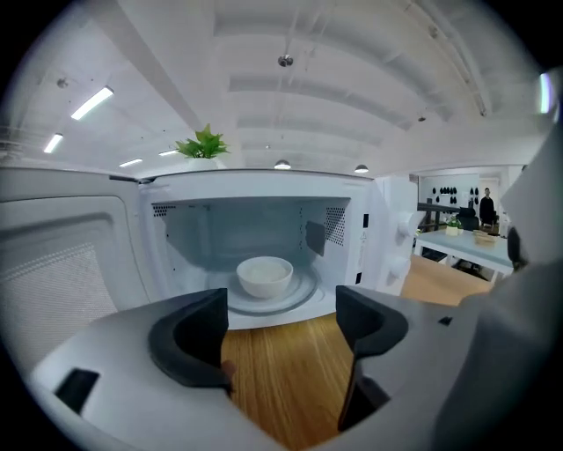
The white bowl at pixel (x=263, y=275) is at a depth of 9.5 inches.
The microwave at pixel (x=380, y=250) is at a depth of 7.3 inches.
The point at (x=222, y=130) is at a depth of 89.9 inches.
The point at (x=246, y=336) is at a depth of 7.1 inches.
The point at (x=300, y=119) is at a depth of 128.3 inches.
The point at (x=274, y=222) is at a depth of 17.3 inches.
